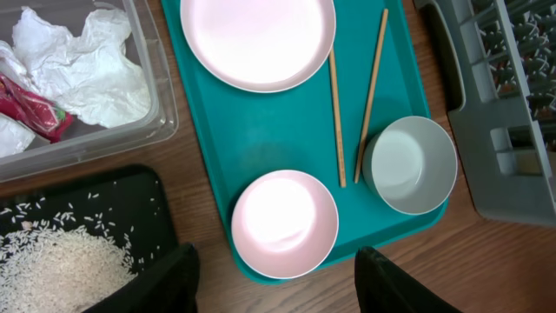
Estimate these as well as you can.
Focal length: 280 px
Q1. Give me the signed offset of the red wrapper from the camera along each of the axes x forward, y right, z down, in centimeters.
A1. (27.0, -24.6, -5.0)

